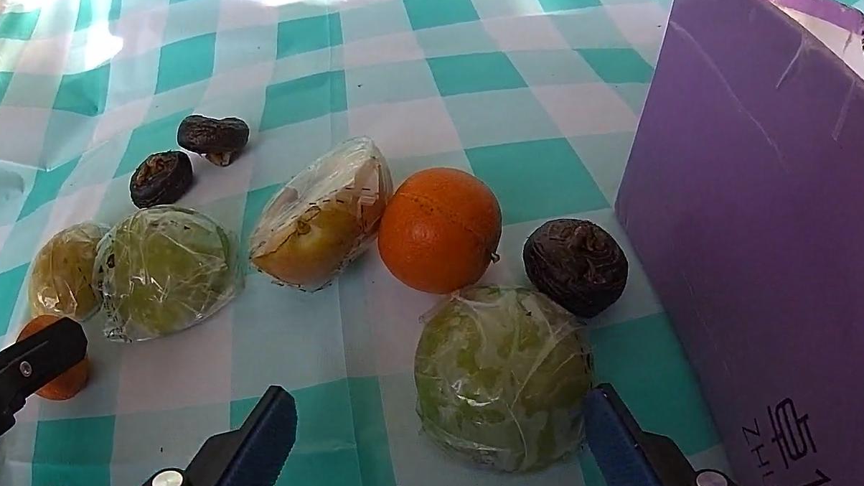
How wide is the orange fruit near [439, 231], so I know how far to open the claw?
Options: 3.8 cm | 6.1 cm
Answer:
3.8 cm
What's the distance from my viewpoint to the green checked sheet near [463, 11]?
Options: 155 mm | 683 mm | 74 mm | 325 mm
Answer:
325 mm
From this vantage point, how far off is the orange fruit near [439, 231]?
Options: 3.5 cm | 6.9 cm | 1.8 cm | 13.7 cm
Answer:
13.7 cm
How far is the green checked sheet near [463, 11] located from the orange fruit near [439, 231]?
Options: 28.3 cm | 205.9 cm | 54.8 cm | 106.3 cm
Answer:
28.3 cm
